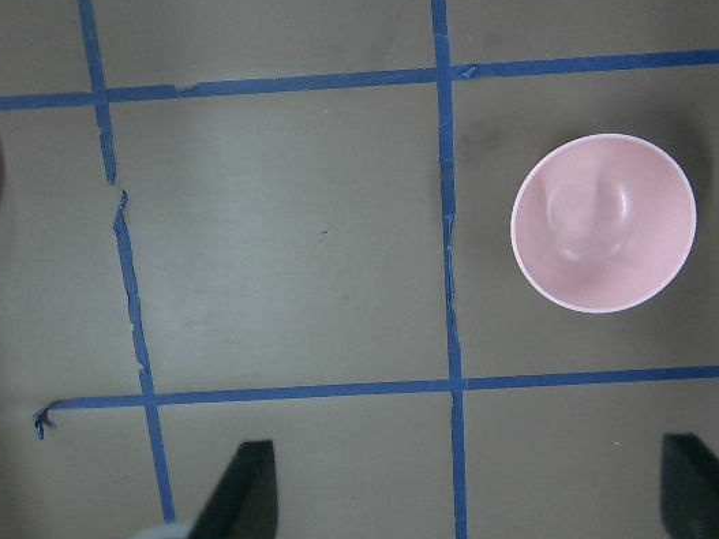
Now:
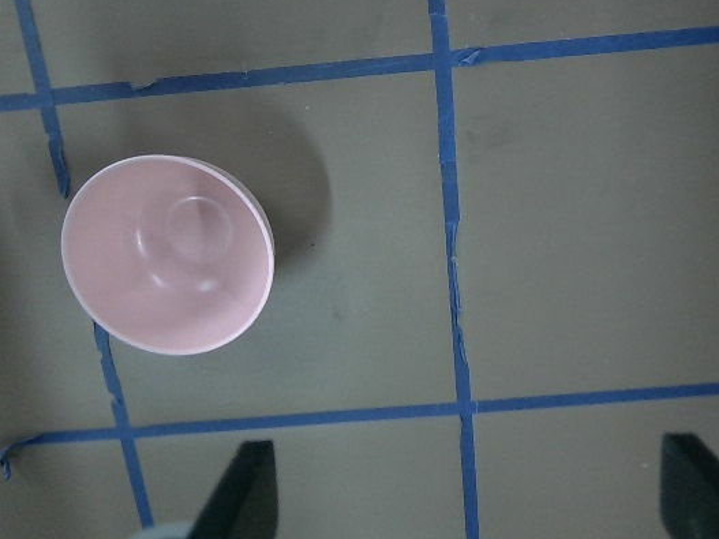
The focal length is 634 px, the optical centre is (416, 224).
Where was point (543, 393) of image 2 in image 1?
[526, 373]
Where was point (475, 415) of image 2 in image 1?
[465, 392]
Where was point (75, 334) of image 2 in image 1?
[111, 307]
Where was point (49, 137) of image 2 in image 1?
[101, 130]
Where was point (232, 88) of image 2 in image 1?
[262, 92]
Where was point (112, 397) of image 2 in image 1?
[140, 366]
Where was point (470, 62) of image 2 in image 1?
[467, 76]
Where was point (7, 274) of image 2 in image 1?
[54, 251]
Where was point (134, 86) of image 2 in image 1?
[178, 88]
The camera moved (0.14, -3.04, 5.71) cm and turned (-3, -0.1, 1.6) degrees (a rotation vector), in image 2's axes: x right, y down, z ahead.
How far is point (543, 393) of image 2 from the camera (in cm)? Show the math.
Match in image 1: (526, 373)
Lens distortion: small
Corrected for the turn = (526, 373) rotated by (3, 0.1, -1.6) degrees = (530, 335)
Disparity in y = 335 - 393 = -58 px
Pixels from centre = 335 - 224 = 111 px
Depth = (focal length * move down - pixels from centre * move ahead) / disparity = (634 * (-3.04) - 111 * 5.71) / (-58) = (-1927.36 - 633.81) / (-58) = -2561.17 / (-58) = 44.2 cm
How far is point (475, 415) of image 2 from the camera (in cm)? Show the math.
Match in image 1: (465, 392)
Lens distortion: small
Corrected for the turn = (465, 392) rotated by (3, 0.1, -1.6) degrees = (470, 356)
Disparity in y = 356 - 415 = -59 px
Pixels from centre = 356 - 224 = 132 px
Depth = (focal length * move down - pixels from centre * move ahead) / disparity = (634 * (-3.04) - 132 * 5.71) / (-59) = (-1927.36 - 753.72) / (-59) = -2681.08 / (-59) = 45.4 cm
